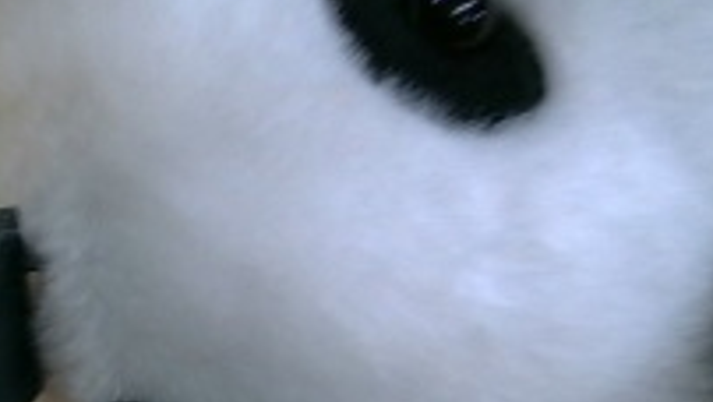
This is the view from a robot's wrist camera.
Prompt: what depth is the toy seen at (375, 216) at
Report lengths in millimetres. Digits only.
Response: 81

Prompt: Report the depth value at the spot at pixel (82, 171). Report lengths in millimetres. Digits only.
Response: 90

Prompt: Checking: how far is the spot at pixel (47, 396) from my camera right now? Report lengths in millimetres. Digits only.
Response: 92

